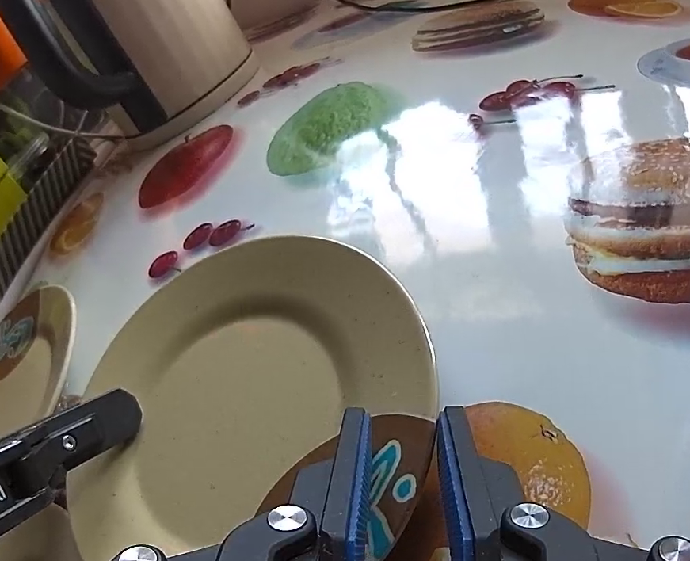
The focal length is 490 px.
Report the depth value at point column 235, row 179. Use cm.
I'd say 28.0 centimeters.
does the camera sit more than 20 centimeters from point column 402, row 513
no
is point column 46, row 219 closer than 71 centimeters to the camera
yes
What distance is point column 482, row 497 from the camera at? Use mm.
The camera is 80 millimeters from point column 482, row 497.
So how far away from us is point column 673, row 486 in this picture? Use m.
That's 0.095 meters.
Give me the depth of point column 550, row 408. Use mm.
It's about 124 millimeters away.
